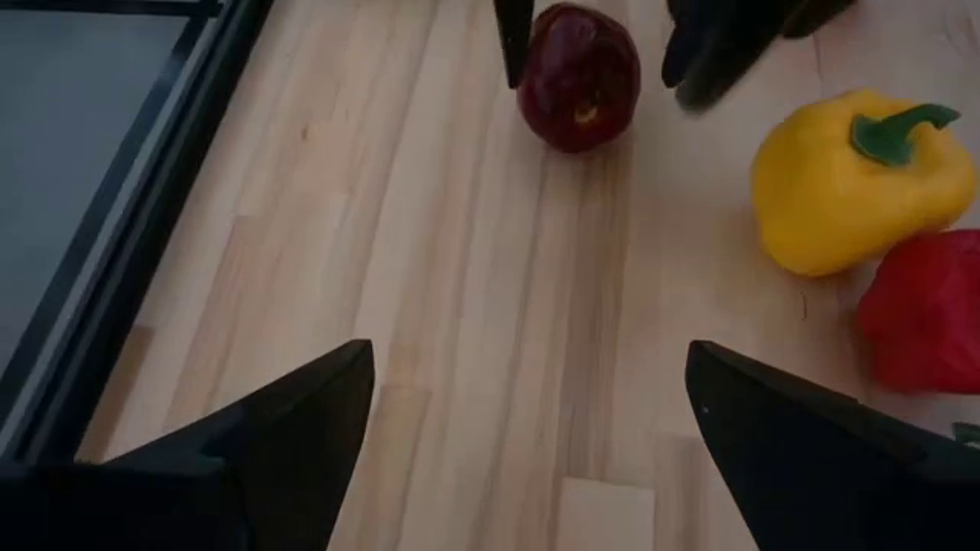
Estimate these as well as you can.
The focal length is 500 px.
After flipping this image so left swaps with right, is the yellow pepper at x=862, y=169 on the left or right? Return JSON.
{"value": "left"}

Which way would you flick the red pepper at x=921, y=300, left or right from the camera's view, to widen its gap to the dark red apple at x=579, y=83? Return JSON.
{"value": "right"}

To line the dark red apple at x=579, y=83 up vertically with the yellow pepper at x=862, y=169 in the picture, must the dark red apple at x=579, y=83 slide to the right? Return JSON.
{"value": "yes"}

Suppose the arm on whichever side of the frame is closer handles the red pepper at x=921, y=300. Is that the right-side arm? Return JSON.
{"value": "yes"}

